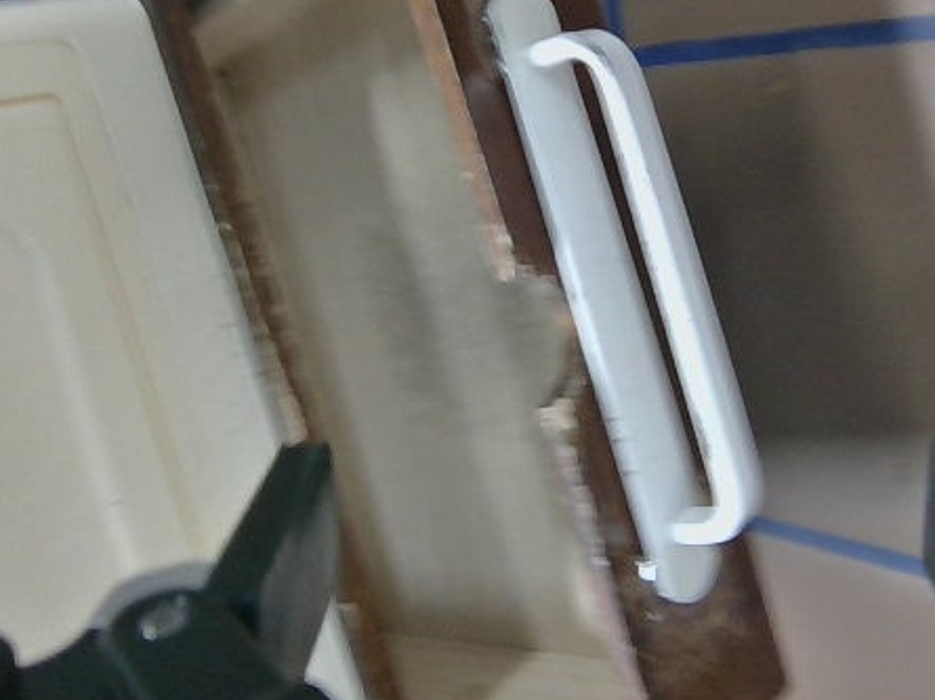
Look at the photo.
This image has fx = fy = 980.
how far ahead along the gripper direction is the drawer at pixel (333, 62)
Around 23.1 cm

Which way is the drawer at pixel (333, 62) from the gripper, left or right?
Left

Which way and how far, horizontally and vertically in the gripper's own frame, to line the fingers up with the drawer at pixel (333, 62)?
Left by 10.3 cm; up by 5.1 cm

